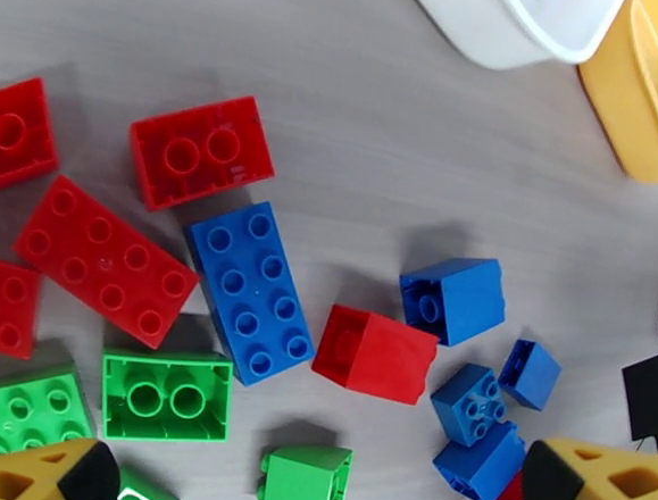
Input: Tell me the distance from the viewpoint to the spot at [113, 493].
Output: 0.087 metres.
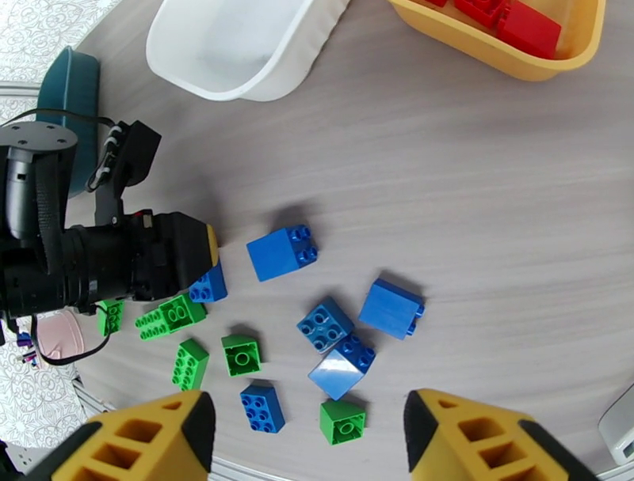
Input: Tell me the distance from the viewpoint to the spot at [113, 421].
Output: 0.063 metres.
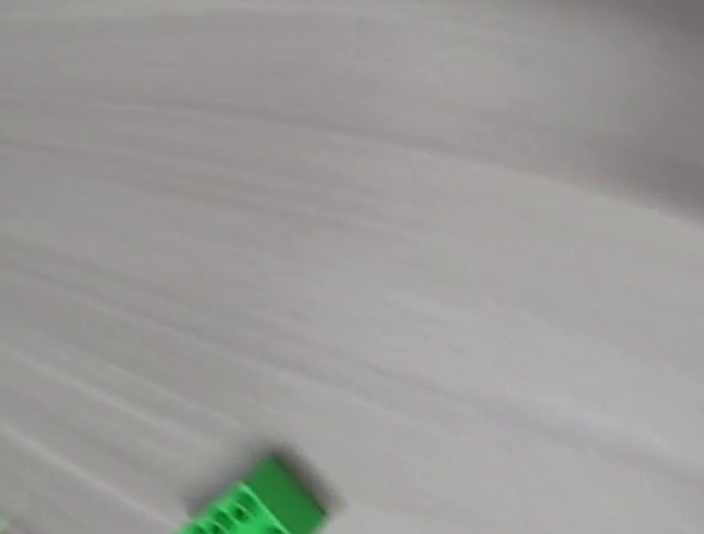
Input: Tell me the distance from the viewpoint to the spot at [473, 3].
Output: 0.155 metres.
